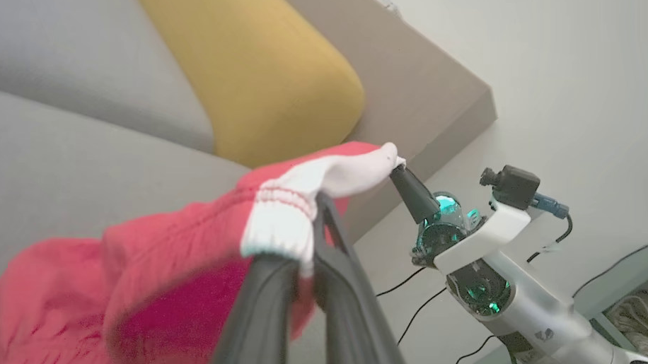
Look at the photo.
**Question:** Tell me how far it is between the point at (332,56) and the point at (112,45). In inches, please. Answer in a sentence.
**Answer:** The point at (332,56) and the point at (112,45) are 19.7 inches apart.

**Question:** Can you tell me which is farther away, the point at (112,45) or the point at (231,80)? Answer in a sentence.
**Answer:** Looking at the point at (112,45) and the point at (231,80), the one further back is the point at (231,80).

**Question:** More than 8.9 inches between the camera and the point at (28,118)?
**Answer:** Yes

